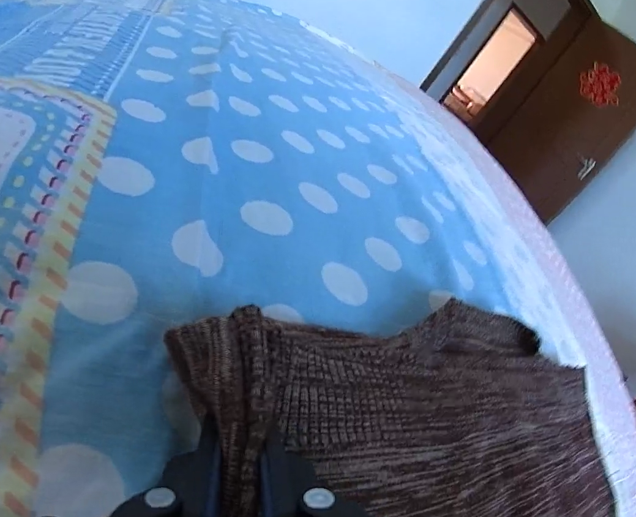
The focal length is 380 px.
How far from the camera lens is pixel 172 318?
13.3cm

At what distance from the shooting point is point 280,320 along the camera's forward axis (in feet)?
0.538

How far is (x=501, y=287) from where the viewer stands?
0.338 metres

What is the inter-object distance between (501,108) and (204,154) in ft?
9.667

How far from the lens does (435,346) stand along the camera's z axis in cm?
20.4

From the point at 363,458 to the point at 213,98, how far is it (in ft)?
0.906

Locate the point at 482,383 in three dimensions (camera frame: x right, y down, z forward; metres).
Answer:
(0.107, 0.072, 0.212)

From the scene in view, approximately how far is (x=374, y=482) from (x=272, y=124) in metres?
0.272

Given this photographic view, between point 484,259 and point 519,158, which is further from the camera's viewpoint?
point 519,158

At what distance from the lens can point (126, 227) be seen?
5.85 inches

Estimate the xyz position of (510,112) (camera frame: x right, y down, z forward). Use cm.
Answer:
(148.4, -114.4, 241.9)

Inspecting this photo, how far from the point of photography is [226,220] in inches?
7.46

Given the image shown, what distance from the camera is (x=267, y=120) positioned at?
302 mm

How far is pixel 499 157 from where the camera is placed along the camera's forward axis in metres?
2.480

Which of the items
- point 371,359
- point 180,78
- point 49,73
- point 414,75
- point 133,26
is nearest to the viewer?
point 371,359

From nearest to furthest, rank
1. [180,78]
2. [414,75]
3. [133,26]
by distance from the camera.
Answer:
1. [180,78]
2. [133,26]
3. [414,75]

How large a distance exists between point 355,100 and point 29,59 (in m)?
0.403

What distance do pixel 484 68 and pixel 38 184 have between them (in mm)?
4825

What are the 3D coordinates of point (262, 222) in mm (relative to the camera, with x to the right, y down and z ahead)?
(-30, -20, 205)

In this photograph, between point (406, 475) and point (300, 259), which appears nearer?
point (406, 475)

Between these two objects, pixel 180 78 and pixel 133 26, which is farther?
pixel 133 26

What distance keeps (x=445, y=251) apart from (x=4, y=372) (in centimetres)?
31.0

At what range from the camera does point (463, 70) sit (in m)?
3.718
